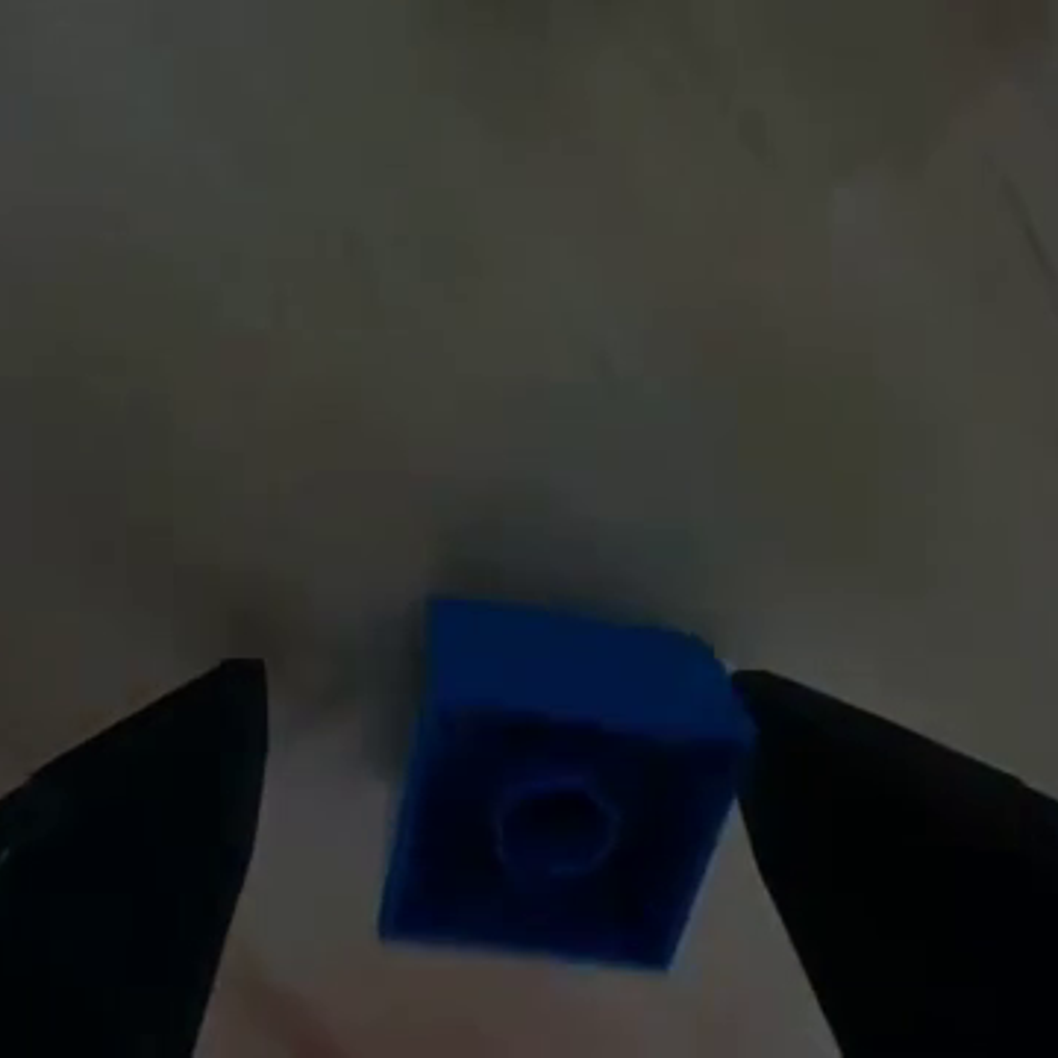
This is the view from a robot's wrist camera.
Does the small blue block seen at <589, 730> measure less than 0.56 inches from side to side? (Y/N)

N

